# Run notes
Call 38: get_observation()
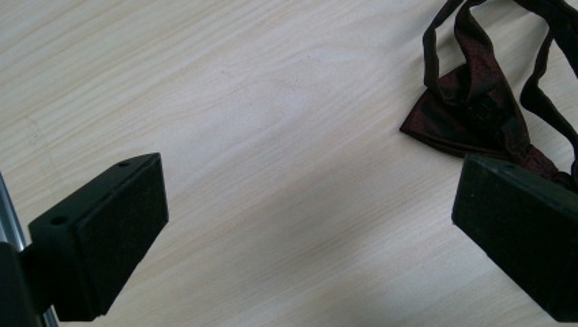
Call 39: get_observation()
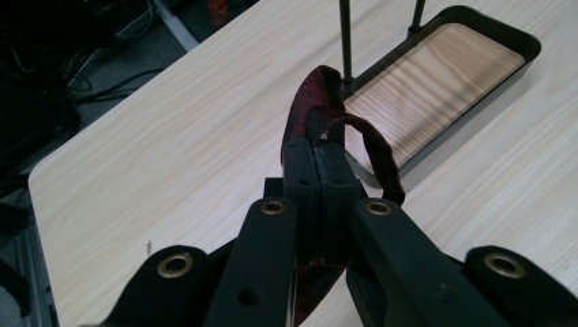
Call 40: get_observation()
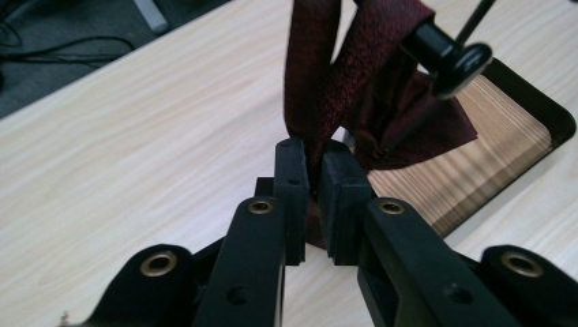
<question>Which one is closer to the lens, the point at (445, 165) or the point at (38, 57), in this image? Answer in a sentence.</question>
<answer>Between the point at (445, 165) and the point at (38, 57), the one more in the foreground is the point at (445, 165).</answer>
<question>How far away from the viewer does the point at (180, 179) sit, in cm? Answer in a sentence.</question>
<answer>Measured from the camera, the point at (180, 179) is 26.1cm away.</answer>
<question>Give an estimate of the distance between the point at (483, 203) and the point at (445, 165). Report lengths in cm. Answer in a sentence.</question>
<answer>Measured in 3D, the distance from the point at (483, 203) to the point at (445, 165) is 4.0cm.</answer>
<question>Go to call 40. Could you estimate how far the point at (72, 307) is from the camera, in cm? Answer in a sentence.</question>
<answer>The depth at the point at (72, 307) is 22.3cm.</answer>
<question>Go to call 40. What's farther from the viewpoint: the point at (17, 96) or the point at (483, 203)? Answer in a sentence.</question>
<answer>Comparing the point at (17, 96) with the point at (483, 203), the object at greater depth is the point at (17, 96).</answer>
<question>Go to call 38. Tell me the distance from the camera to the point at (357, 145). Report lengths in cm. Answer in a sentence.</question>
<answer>The distance from the camera to the point at (357, 145) comes out to 16.4cm.</answer>
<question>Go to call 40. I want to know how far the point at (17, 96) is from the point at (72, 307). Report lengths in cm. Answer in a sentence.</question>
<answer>In the real scene, the point at (17, 96) and the point at (72, 307) are separated by 135.3cm, point to point.</answer>
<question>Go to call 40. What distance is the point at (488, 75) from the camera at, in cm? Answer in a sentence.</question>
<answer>The distance from the camera to the point at (488, 75) is 26.9cm.</answer>
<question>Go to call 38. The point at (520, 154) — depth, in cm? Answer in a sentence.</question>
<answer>The camera sees the point at (520, 154) at a depth of 13.6cm.</answer>
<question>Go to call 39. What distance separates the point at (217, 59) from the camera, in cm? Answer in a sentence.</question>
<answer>The depth at the point at (217, 59) is 40.4cm.</answer>
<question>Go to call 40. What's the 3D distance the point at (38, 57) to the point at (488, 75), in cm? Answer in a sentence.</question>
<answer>Measured point to point, the point at (38, 57) and the point at (488, 75) are 160.7cm apart.</answer>
